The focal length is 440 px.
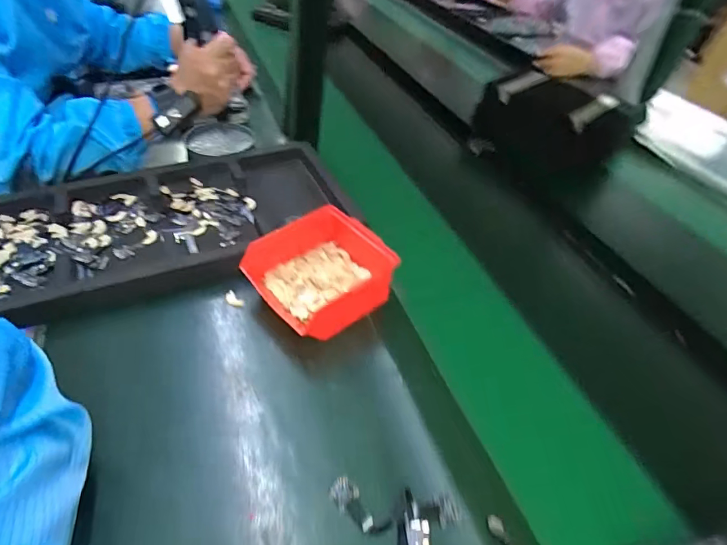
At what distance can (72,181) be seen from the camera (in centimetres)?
55.7

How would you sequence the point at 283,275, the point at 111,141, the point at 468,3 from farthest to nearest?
the point at 468,3 > the point at 111,141 > the point at 283,275

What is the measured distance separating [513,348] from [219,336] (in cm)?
30.5

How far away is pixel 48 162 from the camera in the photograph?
0.547m

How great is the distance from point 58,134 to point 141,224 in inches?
6.88

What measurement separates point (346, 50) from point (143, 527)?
123.7 cm

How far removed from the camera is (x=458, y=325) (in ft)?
1.650

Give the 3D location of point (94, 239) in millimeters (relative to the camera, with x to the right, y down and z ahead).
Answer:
(-331, -41, 509)

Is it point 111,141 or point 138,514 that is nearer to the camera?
point 138,514

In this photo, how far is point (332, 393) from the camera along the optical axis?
425mm

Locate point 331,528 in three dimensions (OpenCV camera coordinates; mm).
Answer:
(-26, 200, 339)

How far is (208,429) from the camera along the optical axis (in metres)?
0.374

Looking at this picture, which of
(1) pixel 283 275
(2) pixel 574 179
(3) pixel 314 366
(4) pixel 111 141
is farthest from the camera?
(2) pixel 574 179

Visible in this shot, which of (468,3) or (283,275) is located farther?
(468,3)

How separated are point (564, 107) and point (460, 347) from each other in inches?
23.32

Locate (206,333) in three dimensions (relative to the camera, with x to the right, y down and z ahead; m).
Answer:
(-0.167, 0.065, 0.449)

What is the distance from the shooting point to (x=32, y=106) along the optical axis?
54.7 cm

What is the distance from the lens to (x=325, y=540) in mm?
334

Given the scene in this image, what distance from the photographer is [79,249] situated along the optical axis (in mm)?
492

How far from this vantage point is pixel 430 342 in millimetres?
506

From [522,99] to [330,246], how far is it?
1.797 feet

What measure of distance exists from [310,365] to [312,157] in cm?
35.8

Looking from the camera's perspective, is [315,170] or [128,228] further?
[315,170]
